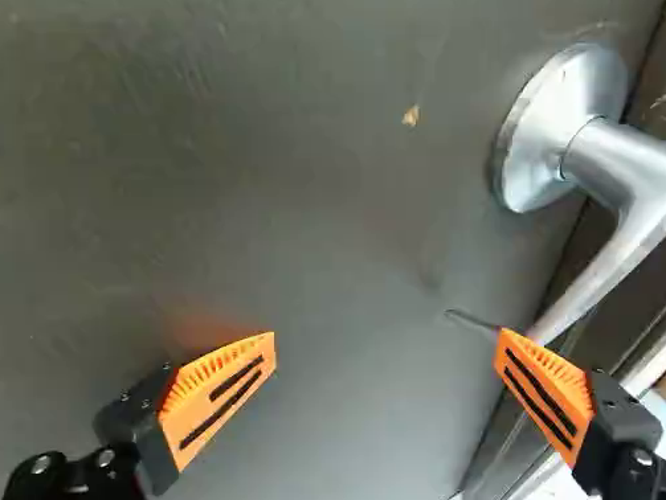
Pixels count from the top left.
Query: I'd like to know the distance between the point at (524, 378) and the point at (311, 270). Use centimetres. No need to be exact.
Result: Going straight from the point at (524, 378) to the point at (311, 270) covers 12 cm.
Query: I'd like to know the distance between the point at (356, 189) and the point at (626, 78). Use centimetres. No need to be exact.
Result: Going straight from the point at (356, 189) to the point at (626, 78) covers 16 cm.
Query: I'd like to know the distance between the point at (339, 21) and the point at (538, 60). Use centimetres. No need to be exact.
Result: Going straight from the point at (339, 21) to the point at (538, 60) covers 9 cm.
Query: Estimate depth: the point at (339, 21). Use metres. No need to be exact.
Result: The point at (339, 21) sits 0.10 m from the camera.
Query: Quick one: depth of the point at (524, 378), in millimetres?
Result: In this image, the depth of the point at (524, 378) is roughly 140 mm.
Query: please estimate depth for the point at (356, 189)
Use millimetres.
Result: The point at (356, 189) lies at roughly 135 mm from the camera.
